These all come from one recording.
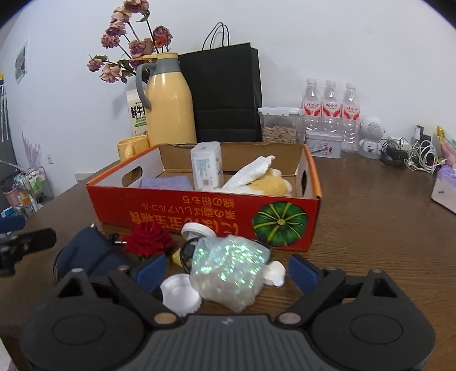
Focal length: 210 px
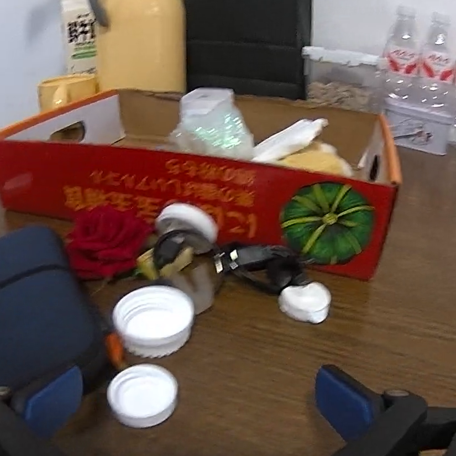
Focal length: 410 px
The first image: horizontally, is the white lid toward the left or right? right
